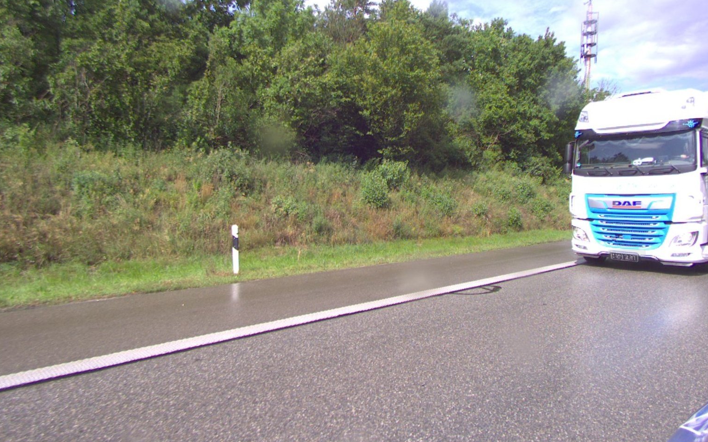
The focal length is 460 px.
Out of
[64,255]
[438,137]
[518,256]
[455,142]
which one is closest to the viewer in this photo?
[64,255]

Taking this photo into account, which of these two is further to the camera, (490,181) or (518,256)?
(490,181)

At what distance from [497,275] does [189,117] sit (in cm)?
1251

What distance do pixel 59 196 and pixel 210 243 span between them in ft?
12.1

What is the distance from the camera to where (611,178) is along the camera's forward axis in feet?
34.8

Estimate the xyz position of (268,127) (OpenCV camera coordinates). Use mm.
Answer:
(-3467, -3620, 18293)

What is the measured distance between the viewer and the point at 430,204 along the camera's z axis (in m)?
18.7

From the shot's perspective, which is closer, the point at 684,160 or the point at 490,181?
the point at 684,160

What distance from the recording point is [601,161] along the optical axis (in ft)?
35.6

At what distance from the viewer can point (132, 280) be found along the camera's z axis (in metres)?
8.20

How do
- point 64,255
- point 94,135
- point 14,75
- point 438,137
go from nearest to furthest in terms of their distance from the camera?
1. point 64,255
2. point 14,75
3. point 94,135
4. point 438,137

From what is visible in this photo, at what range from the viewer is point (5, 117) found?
13.3 metres

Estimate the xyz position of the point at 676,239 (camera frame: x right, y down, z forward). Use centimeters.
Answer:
(652, 34, 985)

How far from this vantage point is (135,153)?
1460 cm

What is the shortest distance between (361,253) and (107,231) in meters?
7.08

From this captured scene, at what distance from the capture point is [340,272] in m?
9.27

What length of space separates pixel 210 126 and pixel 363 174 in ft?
21.5

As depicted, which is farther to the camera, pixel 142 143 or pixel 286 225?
pixel 142 143

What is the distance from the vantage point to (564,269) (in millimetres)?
10088

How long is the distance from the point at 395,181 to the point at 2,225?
14.0 meters

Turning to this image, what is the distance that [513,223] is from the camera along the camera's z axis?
22462 millimetres

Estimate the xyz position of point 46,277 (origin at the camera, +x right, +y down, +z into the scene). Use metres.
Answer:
(-5.85, 1.05, 8.48)

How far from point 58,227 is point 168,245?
7.62ft
